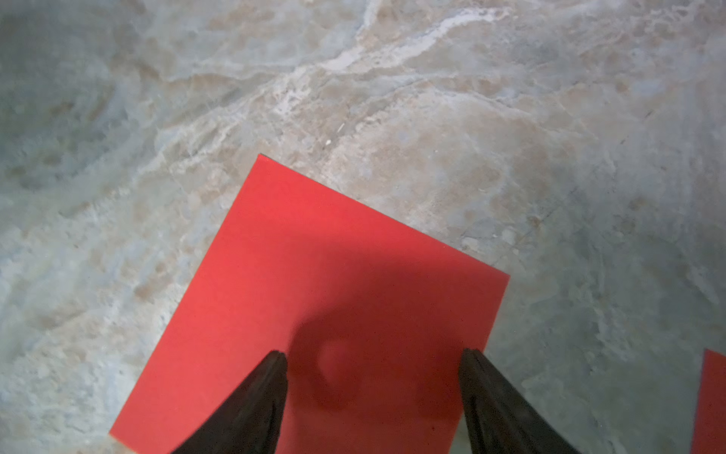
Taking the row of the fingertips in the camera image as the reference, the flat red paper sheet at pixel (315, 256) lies above it.
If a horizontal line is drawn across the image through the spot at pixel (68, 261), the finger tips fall below it.
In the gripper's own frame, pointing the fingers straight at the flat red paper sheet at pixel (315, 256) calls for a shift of 24 millimetres left and 27 millimetres up.
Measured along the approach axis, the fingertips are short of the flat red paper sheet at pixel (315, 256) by 29 millimetres.
